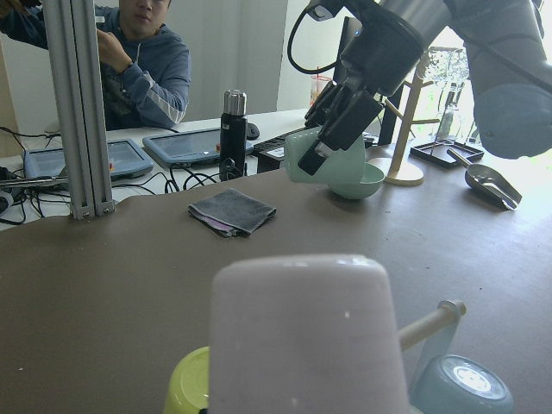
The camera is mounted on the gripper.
How distant is the spot at pixel x=279, y=244 from the spot at pixel x=499, y=282, in m? Roughly is fine. Format: JSON
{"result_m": 0.37}
How far does the camera sit from the spot at pixel x=499, y=282, in m? Roughly is fine. Format: JSON
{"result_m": 0.66}
does the spot at pixel x=140, y=161 exceed 0.64 m in distance from the camera
Format: JSON
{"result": true}
Can you tell how far the spot at pixel x=486, y=399 is from the camera, in m? Roughly is fine. Format: JSON
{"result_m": 0.26}
